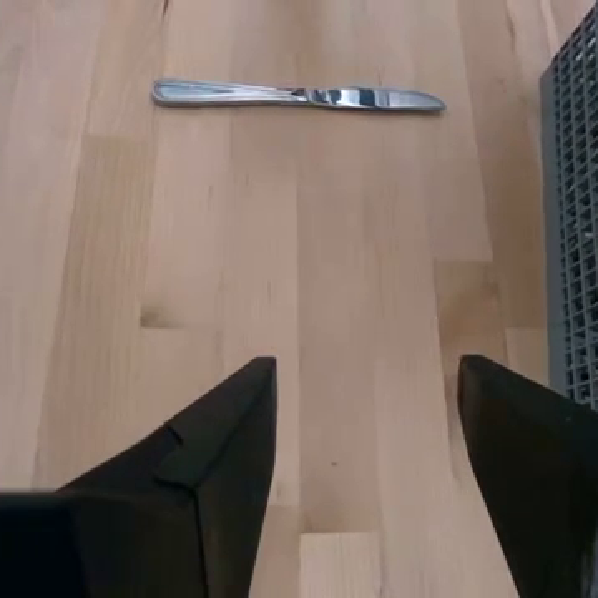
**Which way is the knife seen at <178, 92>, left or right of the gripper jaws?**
left

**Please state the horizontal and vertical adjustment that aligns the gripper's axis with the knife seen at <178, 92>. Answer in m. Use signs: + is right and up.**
(-0.110, 0.057)

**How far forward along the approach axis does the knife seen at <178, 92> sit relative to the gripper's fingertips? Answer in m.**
0.304

